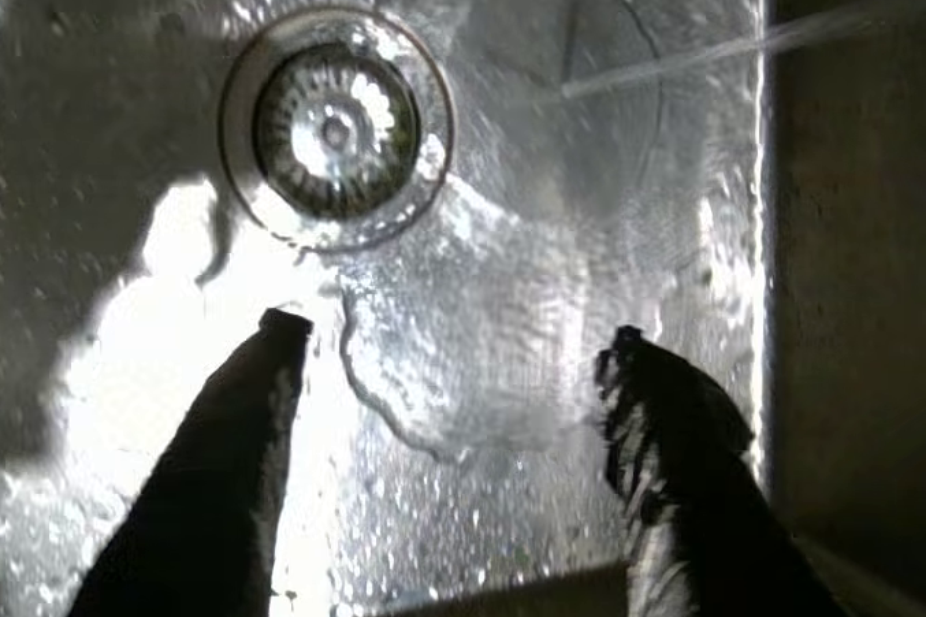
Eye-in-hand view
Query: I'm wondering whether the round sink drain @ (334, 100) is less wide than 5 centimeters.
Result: nope
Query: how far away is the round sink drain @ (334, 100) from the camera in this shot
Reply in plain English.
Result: Estimated at 45.0 centimeters.
